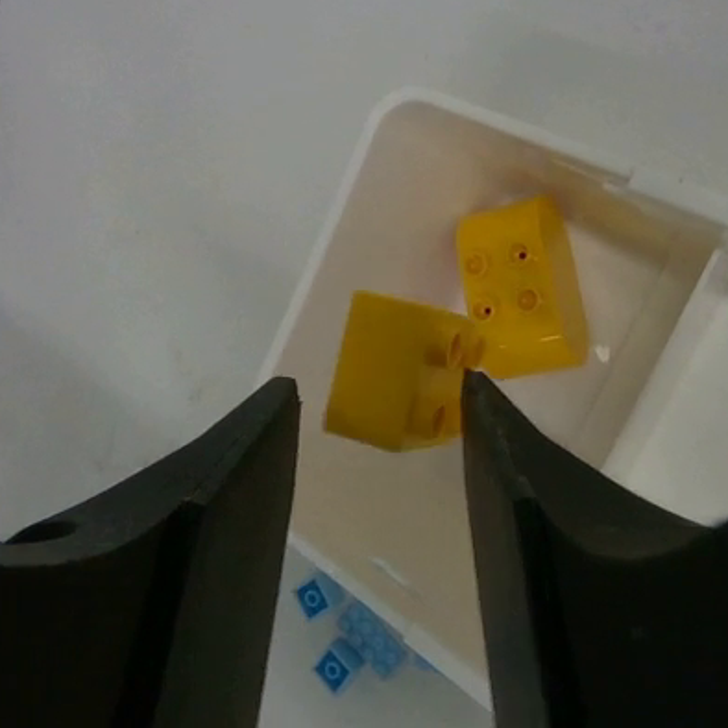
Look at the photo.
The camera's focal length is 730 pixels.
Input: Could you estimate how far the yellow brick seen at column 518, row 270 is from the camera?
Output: 24.9 centimetres from the camera.
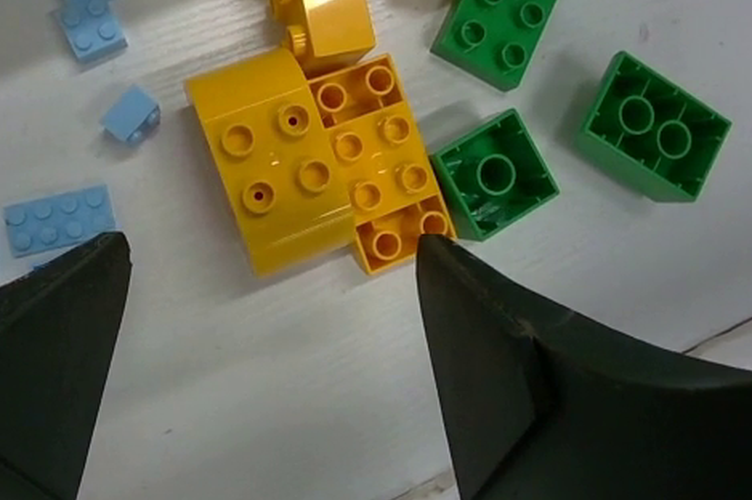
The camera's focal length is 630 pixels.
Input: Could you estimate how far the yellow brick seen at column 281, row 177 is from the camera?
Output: 17.0 centimetres from the camera.
